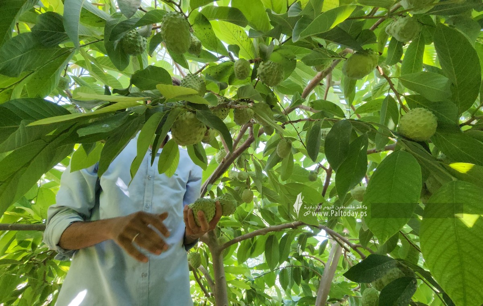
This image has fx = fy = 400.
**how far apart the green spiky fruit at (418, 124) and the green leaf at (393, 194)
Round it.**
19 cm

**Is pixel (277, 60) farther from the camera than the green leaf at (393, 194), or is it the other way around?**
pixel (277, 60)

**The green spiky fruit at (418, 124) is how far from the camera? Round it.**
78 cm

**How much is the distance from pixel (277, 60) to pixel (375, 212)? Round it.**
43 cm

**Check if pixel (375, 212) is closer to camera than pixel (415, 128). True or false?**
true

